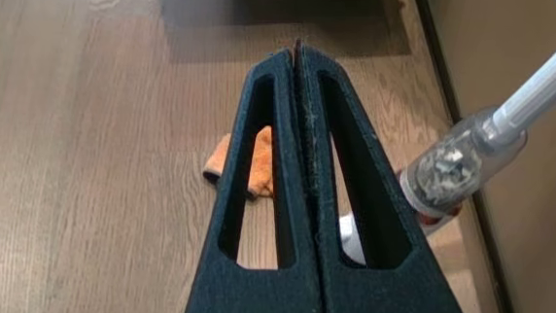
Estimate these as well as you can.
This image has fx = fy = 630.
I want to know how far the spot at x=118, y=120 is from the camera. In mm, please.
1033

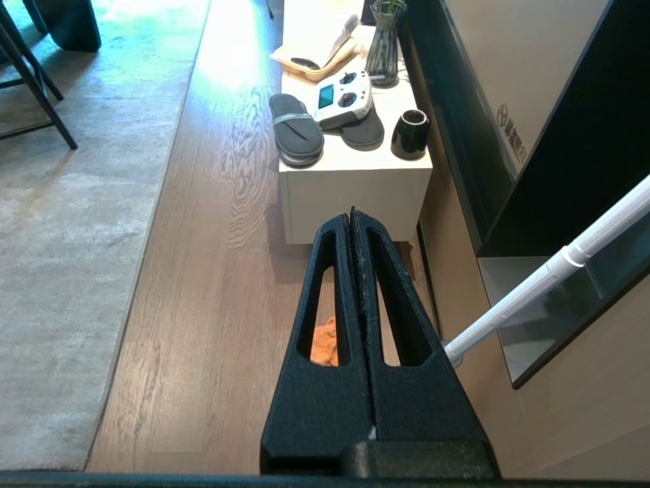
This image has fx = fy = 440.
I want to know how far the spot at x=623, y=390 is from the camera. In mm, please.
574

